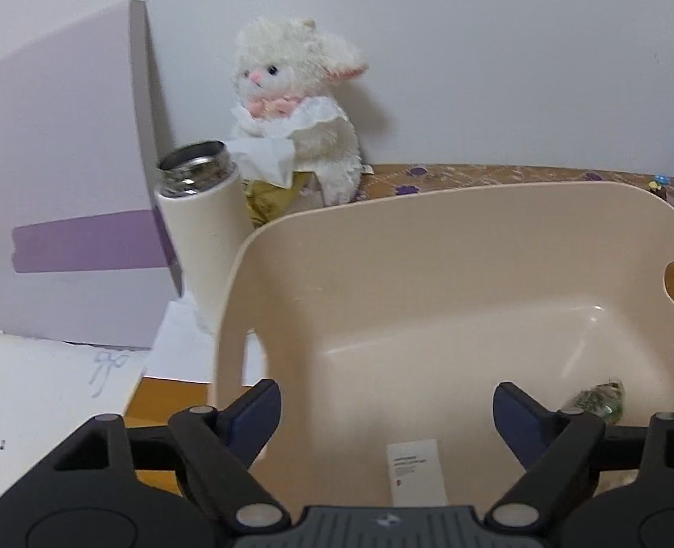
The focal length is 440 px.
Operator: the camera and pixel (656,264) more than 20 inches apart? Answer yes or no.
Robot: No
Operator: the depth at pixel (305,475) in inches? Digits only.
Robot: 10.0
Operator: What is the distance between the camera and pixel (308,263) in inches? Digits only.
Robot: 11.5
Operator: Who's closer to the camera, pixel (59,139) or pixel (646,445)?
Robot: pixel (646,445)
Operator: Checking: how far is pixel (77,66) from my camera right now in inches? Digits only.
Robot: 19.1
Operator: Length of the straight line joining pixel (77,344) and pixel (646,445) in inches? Digits only.
Robot: 35.1
